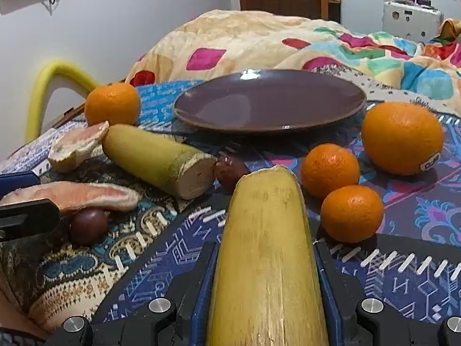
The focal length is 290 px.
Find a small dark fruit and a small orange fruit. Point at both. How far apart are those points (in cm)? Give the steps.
Small dark fruit: at (89, 224), depth ≈ 14.5 cm
Small orange fruit: at (353, 209), depth ≈ 13.6 cm
Difference across the image ≈ 14.4 cm
Depth difference = 14.5 - 13.6 = 0.9 cm
Distance = √(difference across the image² + depth difference²) = √(14.4² + 0.9²) = 14.4 cm
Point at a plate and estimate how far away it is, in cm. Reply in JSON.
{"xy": [266, 99], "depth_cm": 30.3}
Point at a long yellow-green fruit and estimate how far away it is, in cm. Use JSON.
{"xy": [266, 341], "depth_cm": 6.5}
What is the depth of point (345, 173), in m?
0.161
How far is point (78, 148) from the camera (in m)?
0.195
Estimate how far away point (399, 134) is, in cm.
17.4
